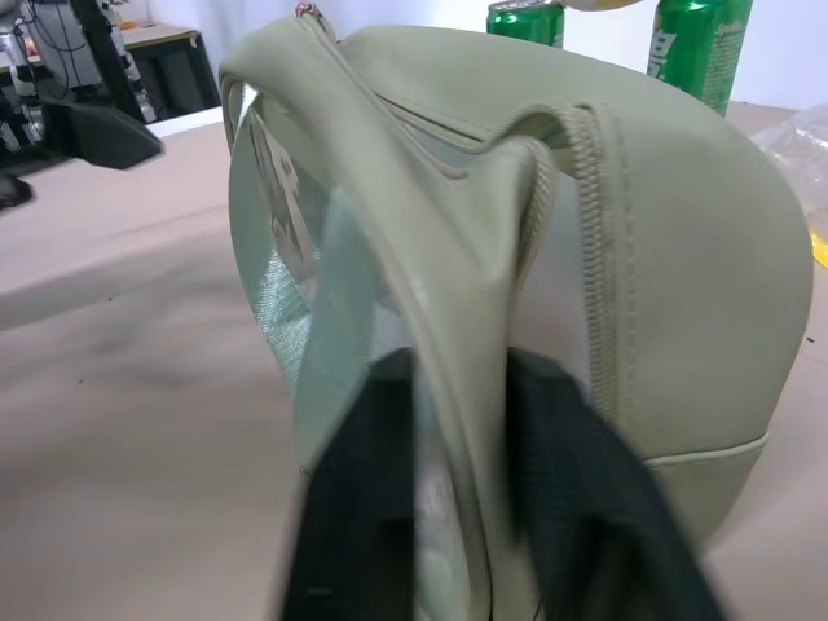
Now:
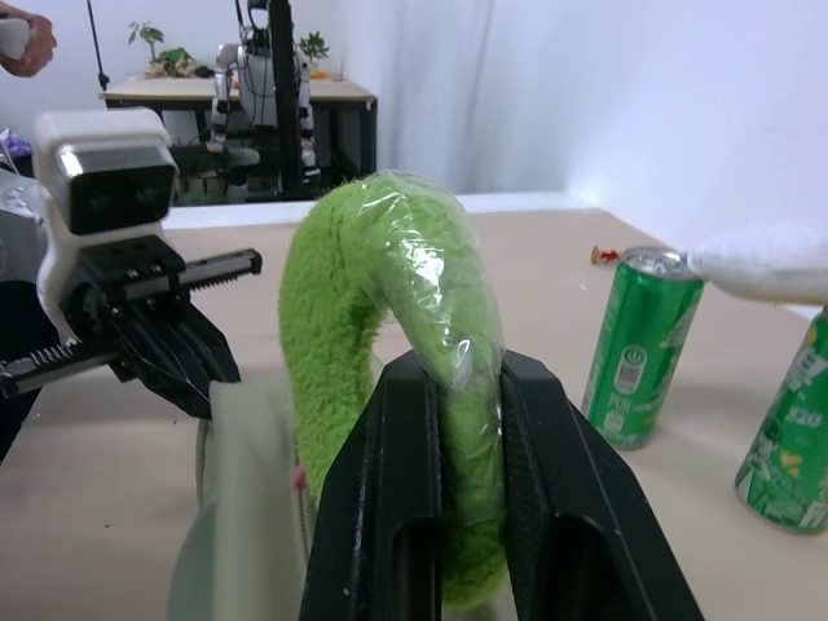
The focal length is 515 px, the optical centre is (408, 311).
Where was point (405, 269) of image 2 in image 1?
out of view
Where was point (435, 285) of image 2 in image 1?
out of view
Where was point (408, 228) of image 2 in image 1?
out of view
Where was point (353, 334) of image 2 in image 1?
moved
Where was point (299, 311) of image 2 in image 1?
out of view
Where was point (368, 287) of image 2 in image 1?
out of view
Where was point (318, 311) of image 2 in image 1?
out of view
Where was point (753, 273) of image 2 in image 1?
out of view
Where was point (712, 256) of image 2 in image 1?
out of view
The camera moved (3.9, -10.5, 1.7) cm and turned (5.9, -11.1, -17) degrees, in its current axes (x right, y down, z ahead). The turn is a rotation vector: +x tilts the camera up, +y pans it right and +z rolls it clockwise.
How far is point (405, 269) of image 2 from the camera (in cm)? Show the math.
Same point in image 1: out of view, so can't triangulate
Depth by eye ≈ 8.2 cm
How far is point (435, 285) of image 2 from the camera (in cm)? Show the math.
Same point in image 1: out of view, so can't triangulate
Depth by eye ≈ 8.0 cm
